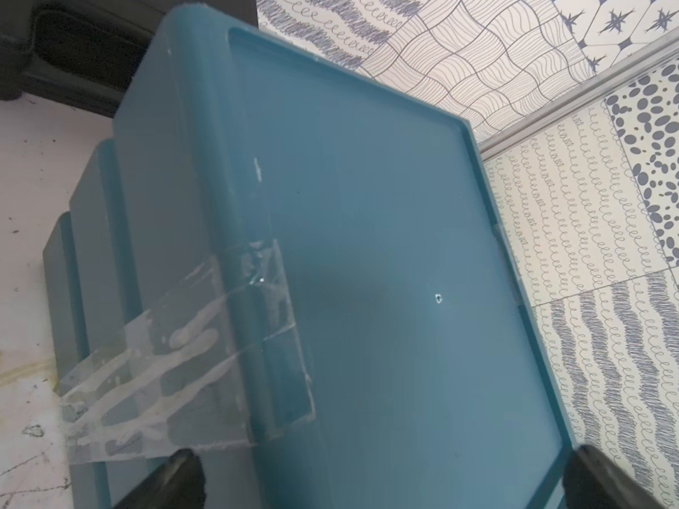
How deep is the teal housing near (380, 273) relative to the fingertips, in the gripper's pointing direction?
Around 0.064 m
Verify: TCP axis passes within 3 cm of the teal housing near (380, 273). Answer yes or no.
Yes
